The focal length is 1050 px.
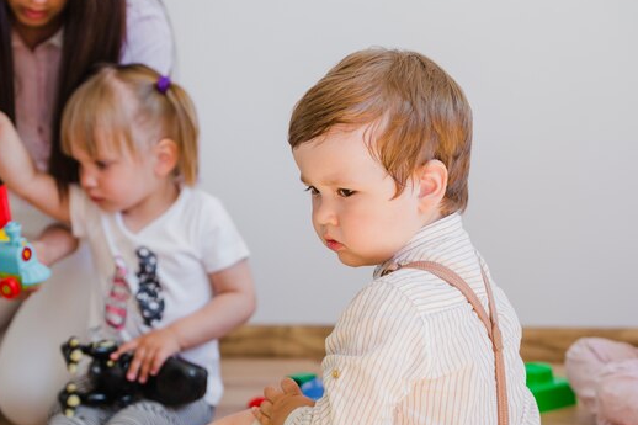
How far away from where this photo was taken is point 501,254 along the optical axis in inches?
75.6

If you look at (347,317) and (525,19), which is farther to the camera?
(525,19)

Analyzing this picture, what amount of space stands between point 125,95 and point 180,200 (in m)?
0.18

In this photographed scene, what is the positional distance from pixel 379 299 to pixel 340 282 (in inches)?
39.0

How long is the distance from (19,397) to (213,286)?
334 mm

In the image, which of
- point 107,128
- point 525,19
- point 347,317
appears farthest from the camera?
point 525,19

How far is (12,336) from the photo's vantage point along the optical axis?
166 centimetres

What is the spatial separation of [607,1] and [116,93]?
0.87 metres

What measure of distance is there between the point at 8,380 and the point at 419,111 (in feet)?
2.89

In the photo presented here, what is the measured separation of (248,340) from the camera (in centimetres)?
203

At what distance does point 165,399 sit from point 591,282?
86 centimetres

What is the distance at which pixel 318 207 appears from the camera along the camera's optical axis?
3.45 ft

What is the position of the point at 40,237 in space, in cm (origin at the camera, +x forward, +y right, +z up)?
(167, -44, -4)

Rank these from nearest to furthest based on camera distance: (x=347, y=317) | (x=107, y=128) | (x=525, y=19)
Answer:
1. (x=347, y=317)
2. (x=107, y=128)
3. (x=525, y=19)

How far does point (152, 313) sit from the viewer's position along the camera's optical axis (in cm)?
154

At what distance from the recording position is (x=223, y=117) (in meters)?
1.94

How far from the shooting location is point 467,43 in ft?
6.04

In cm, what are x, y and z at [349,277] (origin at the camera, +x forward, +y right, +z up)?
(196, 6, -12)

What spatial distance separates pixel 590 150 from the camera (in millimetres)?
1868

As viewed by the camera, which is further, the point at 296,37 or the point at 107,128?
the point at 296,37

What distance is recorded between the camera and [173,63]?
1714 millimetres

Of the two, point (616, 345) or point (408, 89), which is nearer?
point (408, 89)

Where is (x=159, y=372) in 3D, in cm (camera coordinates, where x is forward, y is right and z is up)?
(147, -22, -22)
